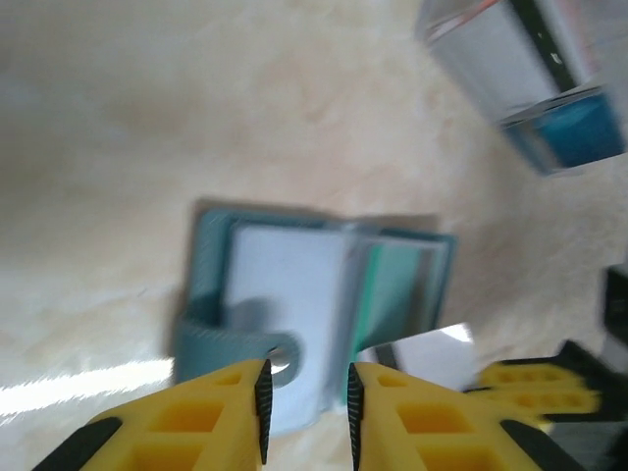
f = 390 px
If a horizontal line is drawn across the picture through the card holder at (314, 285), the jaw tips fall below it.
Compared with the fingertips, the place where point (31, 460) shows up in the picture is lower.
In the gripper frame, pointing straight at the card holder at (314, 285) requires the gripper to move down.
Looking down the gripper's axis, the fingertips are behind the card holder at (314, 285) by 0.08 metres.
